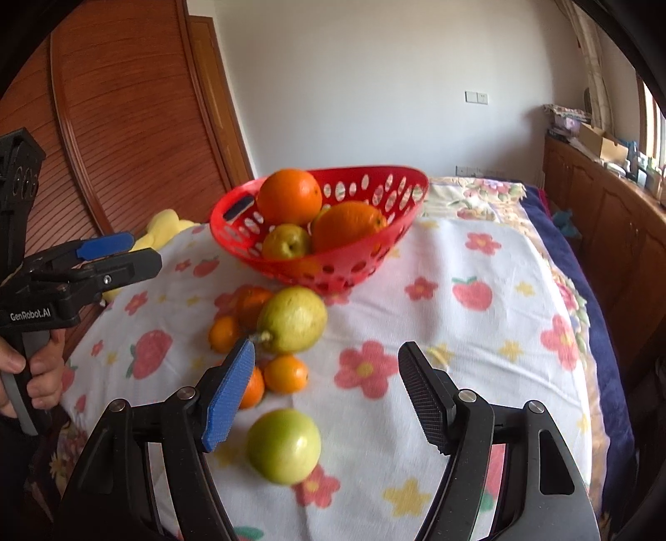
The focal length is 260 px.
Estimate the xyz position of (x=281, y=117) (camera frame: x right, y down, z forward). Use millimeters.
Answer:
(-377, -1320, 1817)

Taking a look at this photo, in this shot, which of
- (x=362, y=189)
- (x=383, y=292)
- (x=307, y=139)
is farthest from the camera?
(x=307, y=139)

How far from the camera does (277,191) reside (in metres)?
0.286

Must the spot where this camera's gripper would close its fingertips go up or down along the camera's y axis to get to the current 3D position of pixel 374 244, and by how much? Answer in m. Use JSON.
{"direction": "up", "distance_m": 0.061}

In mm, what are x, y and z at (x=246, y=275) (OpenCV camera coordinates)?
(-110, 0, 341)

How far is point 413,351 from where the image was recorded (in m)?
0.103

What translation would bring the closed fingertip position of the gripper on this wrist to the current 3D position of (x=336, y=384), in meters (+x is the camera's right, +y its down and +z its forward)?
(0.007, 0.054, 0.070)

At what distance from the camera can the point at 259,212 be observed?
342mm

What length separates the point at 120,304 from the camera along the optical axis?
1.139 feet

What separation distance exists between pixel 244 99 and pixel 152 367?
7.537 feet

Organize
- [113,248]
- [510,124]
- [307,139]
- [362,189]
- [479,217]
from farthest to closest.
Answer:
[307,139] → [510,124] → [479,217] → [362,189] → [113,248]

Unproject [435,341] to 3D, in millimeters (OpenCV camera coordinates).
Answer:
(98, 59, 211)

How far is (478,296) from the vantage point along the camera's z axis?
23.7 centimetres

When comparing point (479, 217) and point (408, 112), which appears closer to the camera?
point (479, 217)

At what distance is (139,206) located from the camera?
0.756 m

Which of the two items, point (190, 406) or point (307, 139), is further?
point (307, 139)

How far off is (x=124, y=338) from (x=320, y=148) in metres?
2.026

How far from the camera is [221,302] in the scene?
0.305 meters

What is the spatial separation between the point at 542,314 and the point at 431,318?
0.132 meters

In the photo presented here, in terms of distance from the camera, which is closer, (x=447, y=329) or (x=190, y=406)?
(x=190, y=406)

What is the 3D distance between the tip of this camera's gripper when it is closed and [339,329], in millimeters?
115

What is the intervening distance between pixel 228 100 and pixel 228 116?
16.3cm

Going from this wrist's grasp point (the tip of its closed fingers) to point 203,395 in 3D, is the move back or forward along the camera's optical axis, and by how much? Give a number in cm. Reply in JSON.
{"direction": "back", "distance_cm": 5.6}

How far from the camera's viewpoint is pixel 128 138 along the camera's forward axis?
25.19 inches

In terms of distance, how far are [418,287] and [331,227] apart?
0.370ft

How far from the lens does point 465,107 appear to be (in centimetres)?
133.2

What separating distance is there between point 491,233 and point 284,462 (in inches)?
14.63
